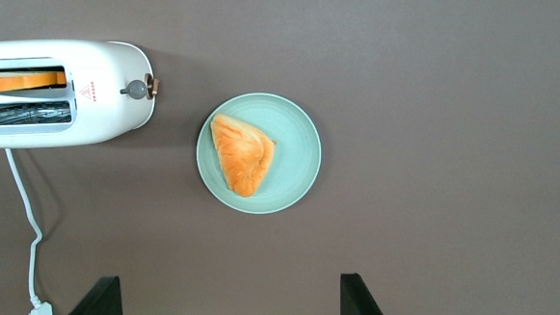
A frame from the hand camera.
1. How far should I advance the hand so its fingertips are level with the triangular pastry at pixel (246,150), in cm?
about 41.5 cm
